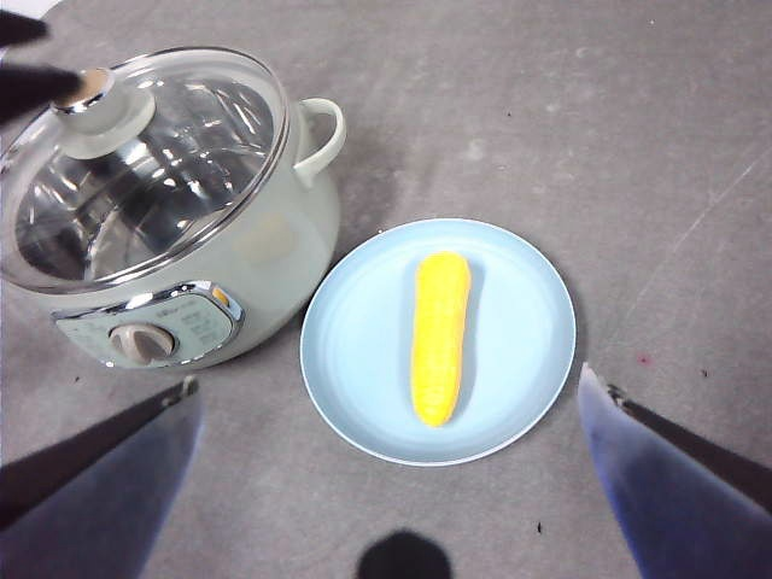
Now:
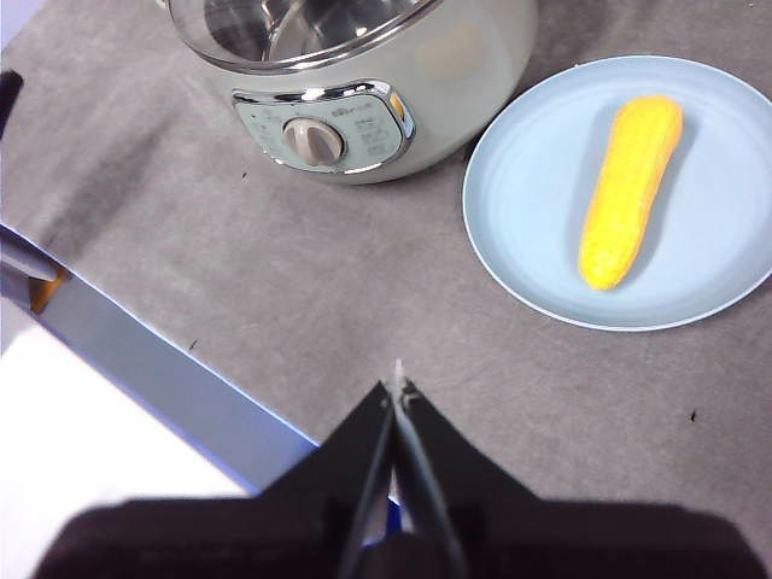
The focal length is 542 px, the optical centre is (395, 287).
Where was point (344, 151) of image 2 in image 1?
[175, 345]
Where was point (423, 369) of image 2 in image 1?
[291, 547]
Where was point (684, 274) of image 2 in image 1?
[502, 396]
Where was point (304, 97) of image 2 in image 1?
[127, 305]
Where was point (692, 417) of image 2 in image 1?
[539, 529]
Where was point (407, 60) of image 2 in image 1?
[223, 259]
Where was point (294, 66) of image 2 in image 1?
[115, 281]
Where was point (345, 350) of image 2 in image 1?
[207, 547]
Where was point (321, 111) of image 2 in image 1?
[146, 315]
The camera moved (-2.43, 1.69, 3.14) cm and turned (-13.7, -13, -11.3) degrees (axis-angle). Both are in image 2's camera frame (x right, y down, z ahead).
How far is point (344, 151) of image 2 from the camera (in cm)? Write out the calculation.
In image 1: (175, 345)
Lens distortion: small
Without the rotation = (175, 345) rotated by (13.7, 13, 11.3) degrees = (312, 185)
Shift in y = 185 - 151 = 34 px
Pixels from centre = 185 - 287 = -102 px
Depth = (focal length * move down - pixels from centre * move ahead) / shift = (542 * 1.69 - (-102) * 3.14) / 34 = (915.98 - (-320.28)) / 34 = 1236.26 / 34 = 36.4 cm
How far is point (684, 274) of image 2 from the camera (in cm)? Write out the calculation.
In image 1: (502, 396)
Lens distortion: small
Without the rotation = (502, 396) rotated by (13.7, 13, 11.3) degrees = (621, 300)
Shift in x = 621 - 684 = -63 px
Pixels from centre = 621 - 395 = 226 px
Depth = (focal length * move right - pixels from centre * move ahead) / shift = (542 * (-2.43) - 226 * 3.14) / (-63) = (-1317.06 - 709.64) / (-63) = -2026.7 / (-63) = 32.2 cm
